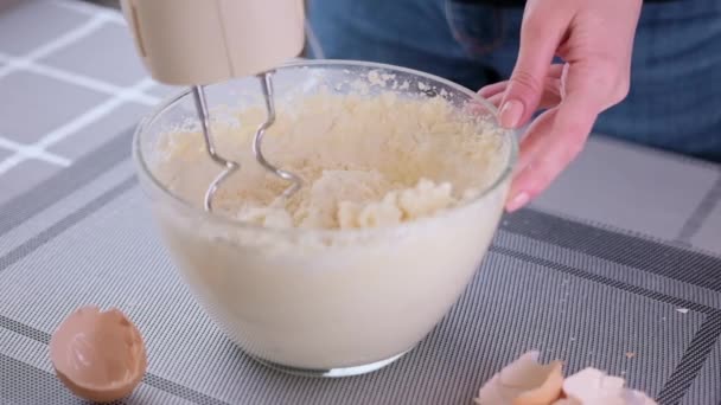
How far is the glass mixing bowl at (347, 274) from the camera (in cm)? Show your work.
Edges: (132, 154), (516, 154)
Physical span ~ 27.4 cm
Span in the image = 516 - 132 = 384 px
Focal length ~ 890 px
Depth = focal length * physical span / span in the image = 890 * 27.4 / 384 = 63.5 cm
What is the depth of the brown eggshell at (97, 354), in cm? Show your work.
Edges: (49, 354), (146, 354)
Physical span ~ 7.5 cm
Span in the image = 146 - 49 = 97 px
Depth = focal length * physical span / span in the image = 890 * 7.5 / 97 = 68.8 cm
